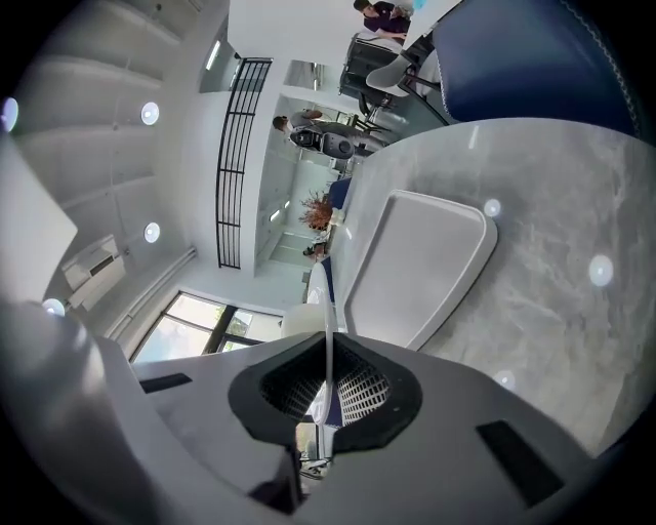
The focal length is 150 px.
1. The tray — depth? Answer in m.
roughly 0.24 meters
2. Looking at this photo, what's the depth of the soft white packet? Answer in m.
not in view
